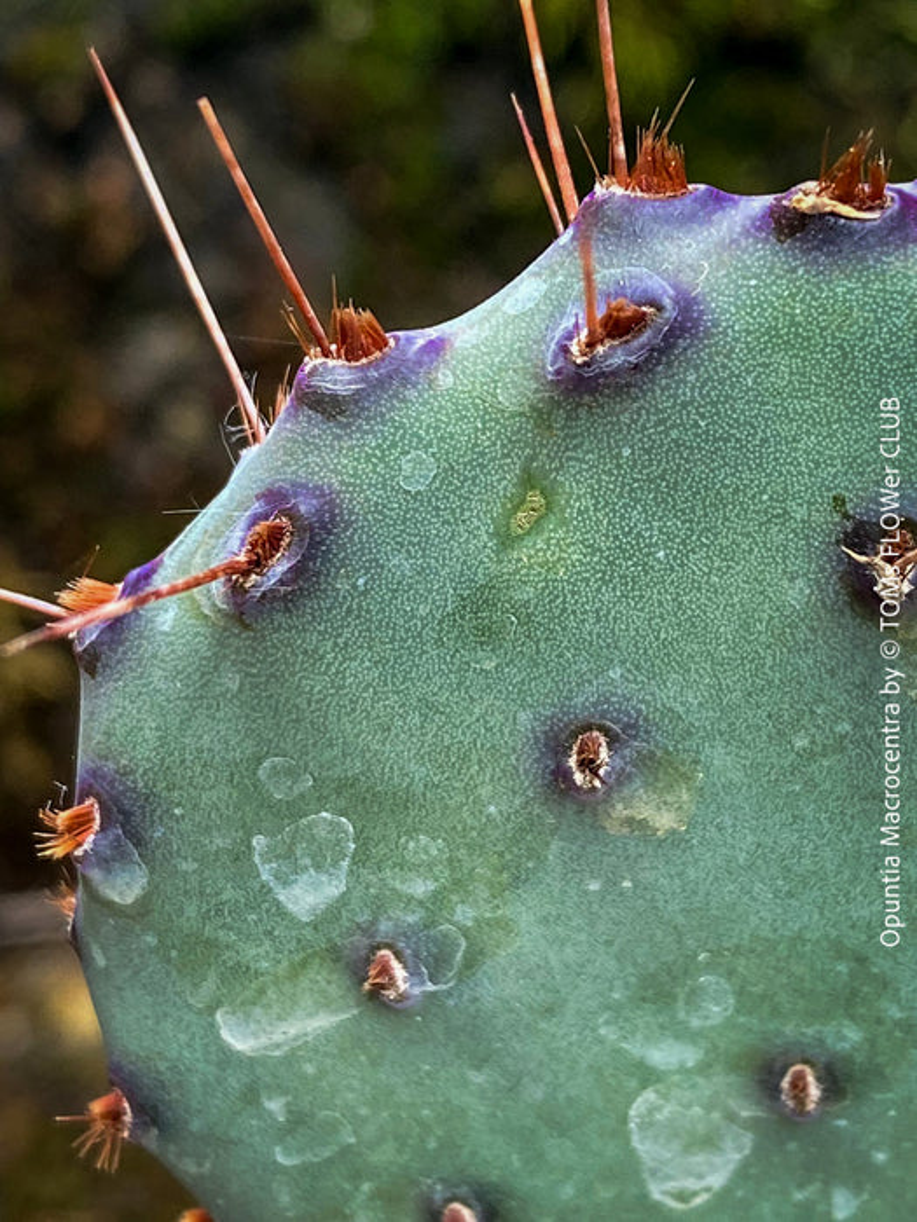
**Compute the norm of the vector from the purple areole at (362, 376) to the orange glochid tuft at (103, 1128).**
approximately 8.0 cm

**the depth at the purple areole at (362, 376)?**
approximately 17.3 cm

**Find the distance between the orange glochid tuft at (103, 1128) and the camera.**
approximately 18.9 cm

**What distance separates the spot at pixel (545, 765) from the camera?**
approximately 17.3 cm

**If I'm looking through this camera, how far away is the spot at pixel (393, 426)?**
approximately 17.3 cm

